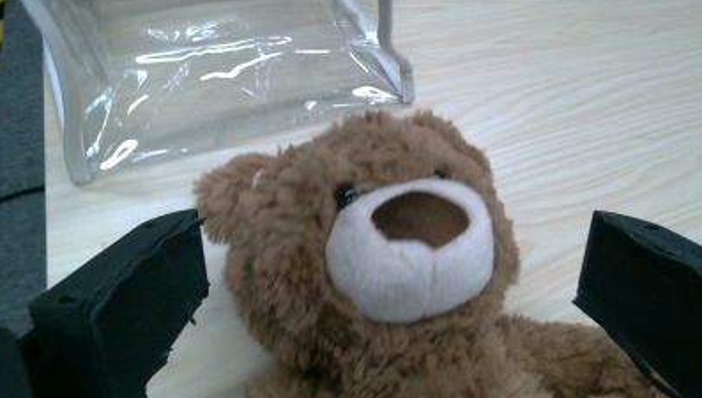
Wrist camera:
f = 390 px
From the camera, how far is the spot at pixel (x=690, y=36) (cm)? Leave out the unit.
42.0
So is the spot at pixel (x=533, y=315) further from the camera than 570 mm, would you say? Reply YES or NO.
NO
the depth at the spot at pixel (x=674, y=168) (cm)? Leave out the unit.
32.3
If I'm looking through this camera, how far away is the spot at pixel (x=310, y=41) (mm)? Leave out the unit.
336
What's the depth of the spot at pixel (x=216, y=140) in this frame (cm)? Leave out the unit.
27.7
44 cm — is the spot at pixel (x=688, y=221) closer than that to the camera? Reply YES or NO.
YES
